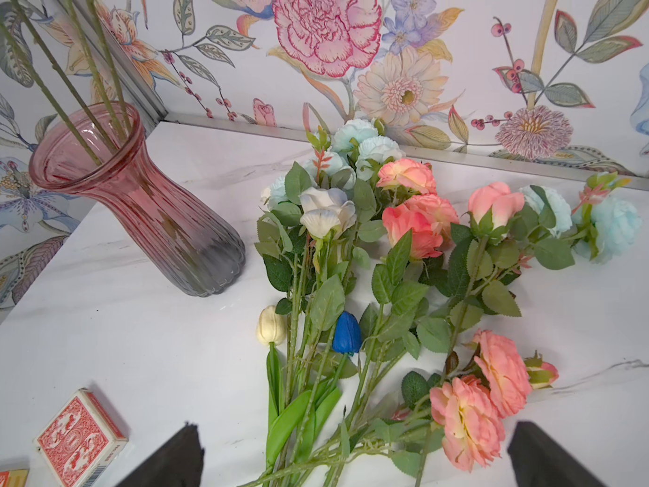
If the image were rotated 180 degrees in its own plane, which side of the blue bud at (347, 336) would the vase be on, left or right? Right
From this camera angle, which side of the vase should you avoid searching to find the blue bud: right or left? Left
